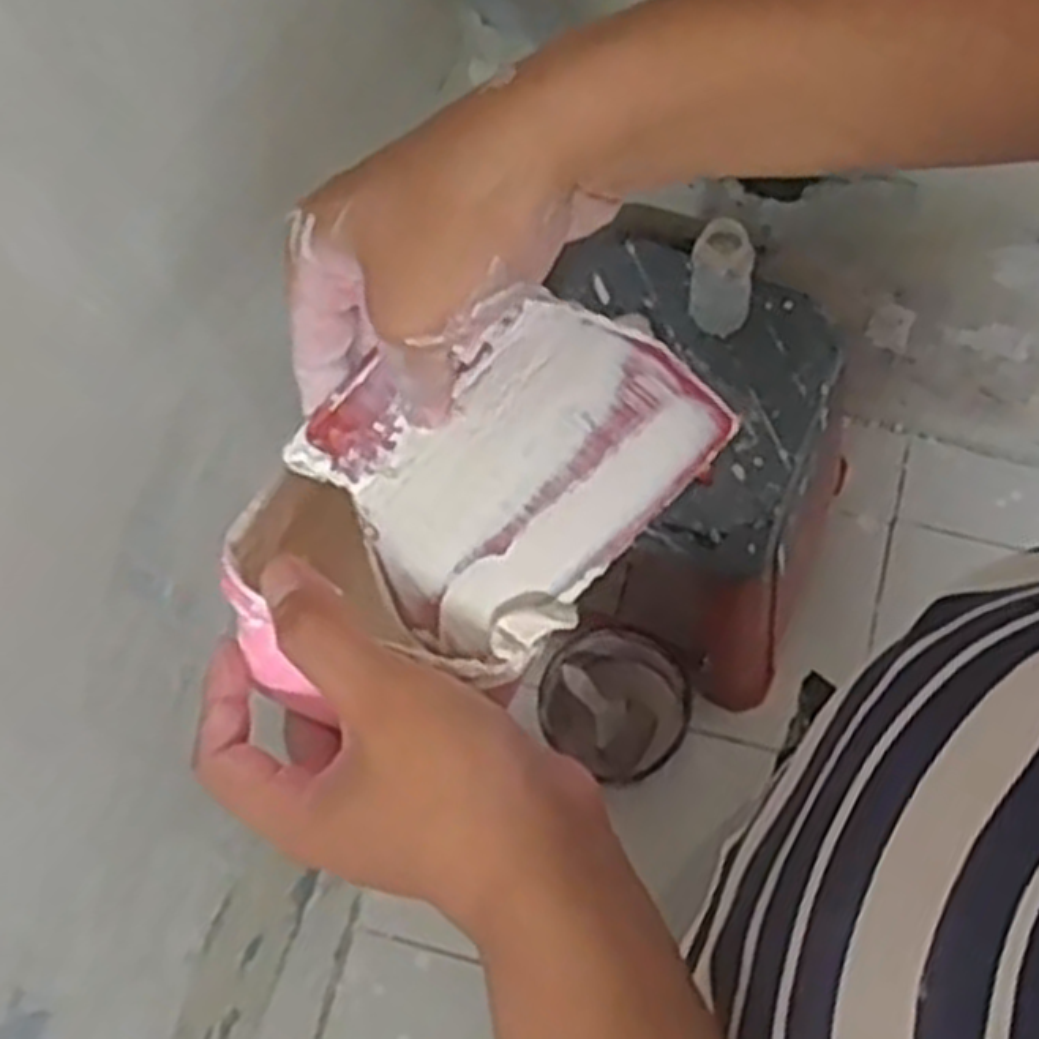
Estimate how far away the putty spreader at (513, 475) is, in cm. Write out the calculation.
Endpoints: (660, 342), (403, 616)
Real span ≈ 12.2 cm
Span in the image = √((660 − 403)² + (616 − 342)²) = 376 px
Focal length ≈ 1230 px
Distance from the camera = focal length × real span ÷ span in the image = 1230 × 12.2 ÷ 376 = 39.9 cm
